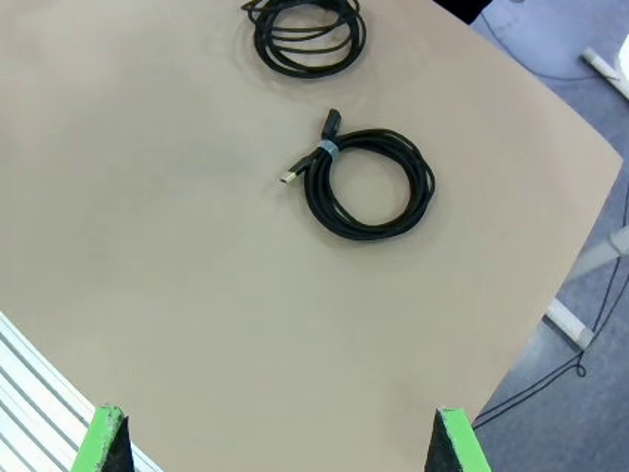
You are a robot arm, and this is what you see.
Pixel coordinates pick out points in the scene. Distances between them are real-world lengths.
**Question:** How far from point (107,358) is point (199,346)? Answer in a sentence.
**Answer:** It comes to 3.4 inches.

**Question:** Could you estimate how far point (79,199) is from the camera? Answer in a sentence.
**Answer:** That's 19.3 inches.

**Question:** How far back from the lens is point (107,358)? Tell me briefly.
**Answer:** About 17.6 inches from the camera.

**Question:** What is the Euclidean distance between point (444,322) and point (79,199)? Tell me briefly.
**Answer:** approx 14.7 inches

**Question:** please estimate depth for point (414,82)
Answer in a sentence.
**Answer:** It's about 23.0 inches away.

